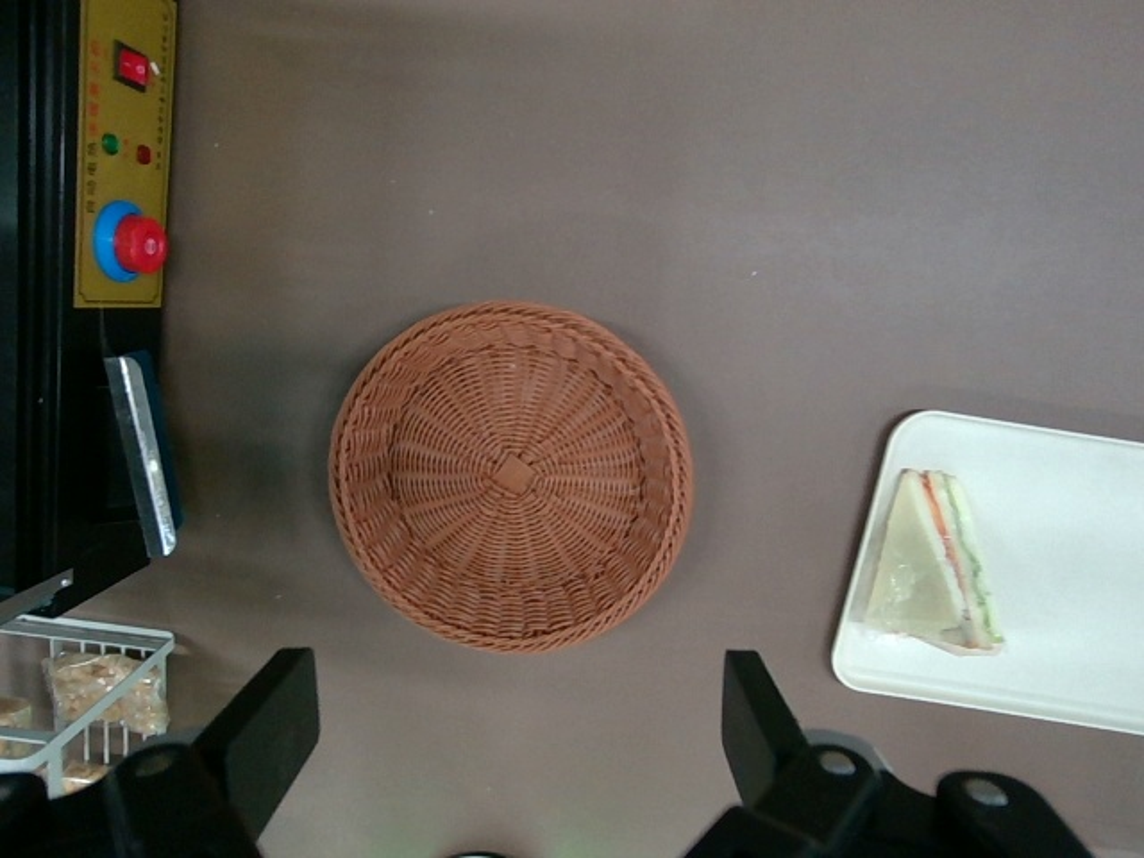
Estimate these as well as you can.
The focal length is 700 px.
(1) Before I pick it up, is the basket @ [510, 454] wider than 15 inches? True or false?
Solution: False.
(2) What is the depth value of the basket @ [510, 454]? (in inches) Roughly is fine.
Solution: About 23 inches.
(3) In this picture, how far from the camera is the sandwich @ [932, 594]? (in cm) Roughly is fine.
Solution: The camera is 55 centimetres from the sandwich @ [932, 594].
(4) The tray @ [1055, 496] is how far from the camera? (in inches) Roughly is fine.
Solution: Estimated at 23 inches.
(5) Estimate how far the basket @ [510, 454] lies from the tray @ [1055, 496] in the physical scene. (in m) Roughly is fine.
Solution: Just about 0.47 metres.
